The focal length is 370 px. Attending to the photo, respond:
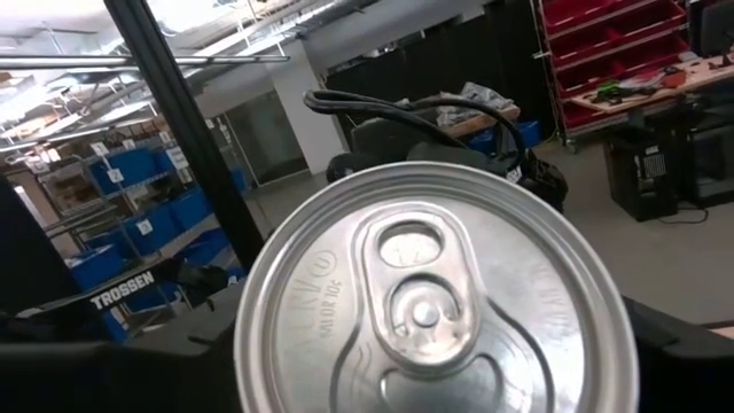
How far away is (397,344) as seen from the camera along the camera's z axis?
0.224 feet

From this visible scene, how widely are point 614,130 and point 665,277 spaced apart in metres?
1.286

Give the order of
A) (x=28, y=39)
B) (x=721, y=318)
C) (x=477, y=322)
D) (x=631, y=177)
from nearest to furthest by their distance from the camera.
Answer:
(x=477, y=322)
(x=721, y=318)
(x=631, y=177)
(x=28, y=39)

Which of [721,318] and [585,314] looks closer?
[585,314]

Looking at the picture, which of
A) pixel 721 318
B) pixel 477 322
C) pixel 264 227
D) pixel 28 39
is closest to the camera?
pixel 477 322

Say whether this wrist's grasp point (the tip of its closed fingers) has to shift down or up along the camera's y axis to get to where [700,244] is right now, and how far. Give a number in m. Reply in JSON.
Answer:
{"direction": "down", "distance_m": 0.182}

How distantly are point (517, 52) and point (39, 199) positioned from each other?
15.155 feet

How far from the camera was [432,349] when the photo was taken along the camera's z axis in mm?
67

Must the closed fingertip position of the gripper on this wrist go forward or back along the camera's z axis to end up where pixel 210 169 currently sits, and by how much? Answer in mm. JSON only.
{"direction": "forward", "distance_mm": 379}

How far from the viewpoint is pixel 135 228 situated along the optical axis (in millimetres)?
3069

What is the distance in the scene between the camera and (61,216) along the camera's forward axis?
9.909 ft

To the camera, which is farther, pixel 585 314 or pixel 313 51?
pixel 313 51

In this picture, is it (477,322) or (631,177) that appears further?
(631,177)

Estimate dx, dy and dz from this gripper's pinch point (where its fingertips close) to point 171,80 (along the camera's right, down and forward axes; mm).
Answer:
(-254, -176, 344)

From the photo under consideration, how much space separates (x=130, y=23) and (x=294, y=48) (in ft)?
16.799

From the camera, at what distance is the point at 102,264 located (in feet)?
9.290

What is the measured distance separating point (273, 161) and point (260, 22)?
193.3 cm

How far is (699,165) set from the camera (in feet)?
7.519

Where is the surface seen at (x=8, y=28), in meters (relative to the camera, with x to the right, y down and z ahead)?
(-3.088, -1.546, 3.149)

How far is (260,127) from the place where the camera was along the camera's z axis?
17.647 feet

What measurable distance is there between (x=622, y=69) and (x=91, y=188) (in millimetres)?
4877

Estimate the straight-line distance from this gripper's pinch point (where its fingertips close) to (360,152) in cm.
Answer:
18.5

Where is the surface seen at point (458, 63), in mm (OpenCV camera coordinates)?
(976, -1573, 4002)

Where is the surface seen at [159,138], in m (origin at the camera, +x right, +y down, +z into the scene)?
(-2.015, -0.678, 3.544)

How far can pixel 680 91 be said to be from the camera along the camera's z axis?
2.209 meters

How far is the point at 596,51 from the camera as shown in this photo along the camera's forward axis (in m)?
3.486

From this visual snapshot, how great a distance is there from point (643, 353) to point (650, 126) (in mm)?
3107
